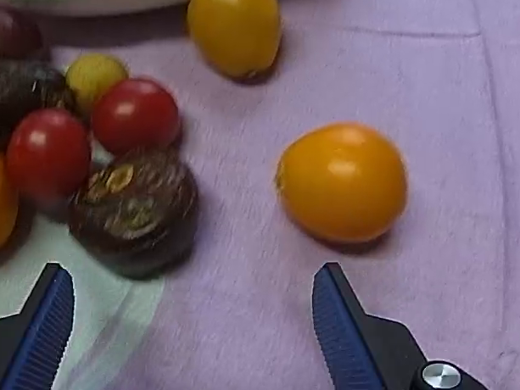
[request] If the red tomato at <47, 158> were knocked straight sideways toward the farther of the photo's left and right edges, which edge would it head for, left or right?
[reply] right
[request] To tow the red tomato at <47, 158> toward the nearer side edge of the picture, do you pull it right?
[reply] no
